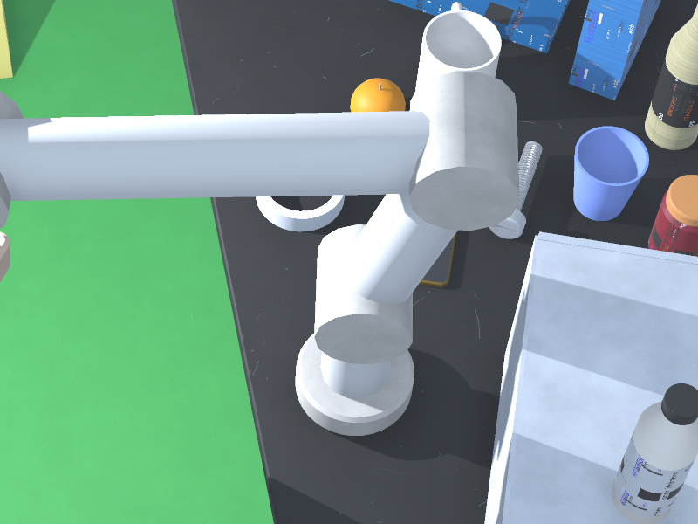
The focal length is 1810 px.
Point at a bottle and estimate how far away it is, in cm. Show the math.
Position in the image: (658, 457)
Edge pixels: (630, 440), (691, 465)
Size in the image = √((691 − 630)² + (465 − 440)²) = 66 px
Actual size ≈ 5.2 cm
Depth = focal length × actual size / size in the image = 1810 × 5.2 / 66 = 142.6 cm
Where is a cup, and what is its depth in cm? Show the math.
Position in the image: (610, 166)
Edge pixels: (610, 220), (612, 127)
Size in the image = √((612 − 610)² + (220 − 127)²) = 93 px
Actual size ≈ 10.0 cm
Depth = focal length × actual size / size in the image = 1810 × 10.0 / 93 = 194.6 cm
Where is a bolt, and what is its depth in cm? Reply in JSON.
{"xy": [526, 176], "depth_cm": 194.8}
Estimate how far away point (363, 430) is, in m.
1.779
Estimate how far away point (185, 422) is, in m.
2.680
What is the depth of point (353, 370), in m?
1.731
